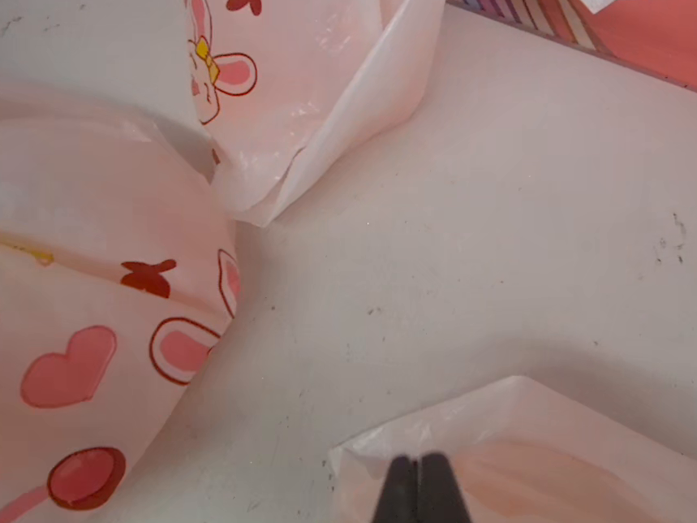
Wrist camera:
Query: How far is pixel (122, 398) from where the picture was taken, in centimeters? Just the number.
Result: 22.2
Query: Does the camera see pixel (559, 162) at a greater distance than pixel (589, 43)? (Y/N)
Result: N
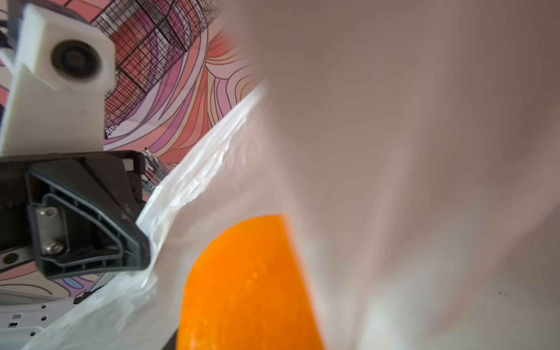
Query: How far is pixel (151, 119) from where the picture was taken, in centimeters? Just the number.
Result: 56.1
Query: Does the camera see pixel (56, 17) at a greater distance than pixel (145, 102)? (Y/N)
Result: N
